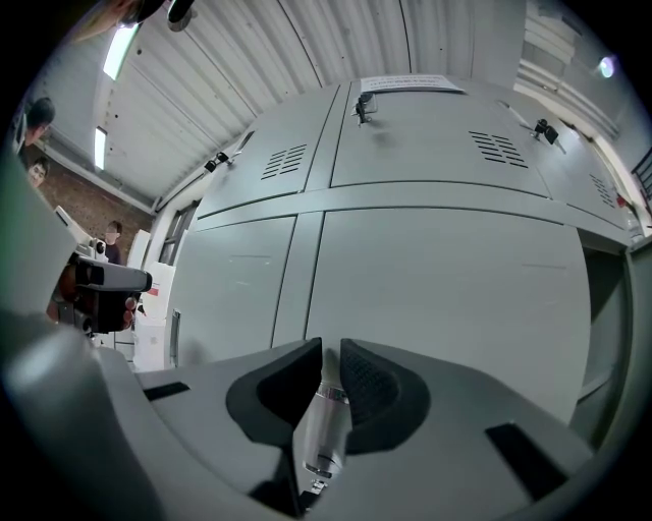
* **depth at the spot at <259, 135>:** 28 centimetres
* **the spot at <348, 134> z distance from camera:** 17 centimetres
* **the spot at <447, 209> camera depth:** 11 centimetres
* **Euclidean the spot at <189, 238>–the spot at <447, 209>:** 40 centimetres
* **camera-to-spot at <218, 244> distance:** 19 centimetres
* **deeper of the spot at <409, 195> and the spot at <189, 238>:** The spot at <189, 238>
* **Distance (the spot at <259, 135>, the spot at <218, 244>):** 28 centimetres
